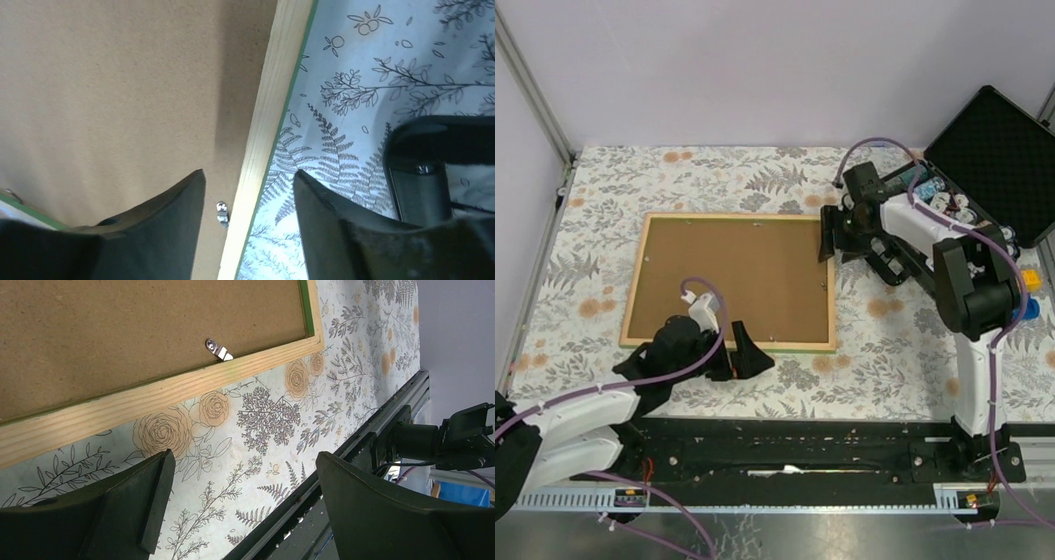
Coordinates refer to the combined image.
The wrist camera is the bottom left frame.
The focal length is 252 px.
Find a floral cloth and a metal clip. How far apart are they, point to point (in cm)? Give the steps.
Floral cloth: at (262, 414), depth ≈ 22.0 cm
Metal clip: at (217, 349), depth ≈ 17.5 cm
Gap across the image ≈ 5.5 cm
Depth gap = 22.0 - 17.5 = 4.5 cm
Straight-line distance = √(gap across the image² + depth gap²) = √(5.5² + 4.5²) = 7.1 cm
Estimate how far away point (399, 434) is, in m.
0.430
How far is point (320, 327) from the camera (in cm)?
25.0
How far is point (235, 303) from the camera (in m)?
0.184
